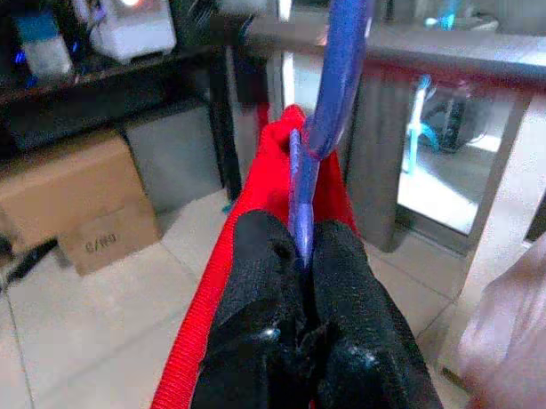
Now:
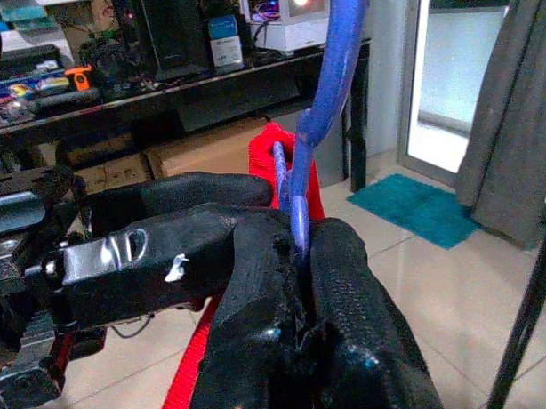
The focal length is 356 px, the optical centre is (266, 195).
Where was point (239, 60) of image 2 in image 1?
[66, 68]
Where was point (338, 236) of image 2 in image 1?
on the gripper
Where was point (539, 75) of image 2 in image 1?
[375, 86]
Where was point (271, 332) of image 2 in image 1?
on the gripper
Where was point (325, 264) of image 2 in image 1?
on the gripper
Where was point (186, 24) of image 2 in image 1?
out of view
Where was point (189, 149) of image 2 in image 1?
[18, 175]
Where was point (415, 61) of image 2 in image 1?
[282, 62]
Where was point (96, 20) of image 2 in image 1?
out of view
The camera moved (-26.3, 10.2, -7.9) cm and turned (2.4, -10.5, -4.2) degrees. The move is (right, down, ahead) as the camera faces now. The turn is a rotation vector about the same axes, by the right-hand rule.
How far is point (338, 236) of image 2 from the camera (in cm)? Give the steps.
In image 1: it moves with the camera, so can't triangulate
Depth by eye ≈ 8.2 cm
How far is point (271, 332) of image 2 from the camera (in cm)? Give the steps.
In image 1: it moves with the camera, so can't triangulate
Depth by eye ≈ 5.8 cm
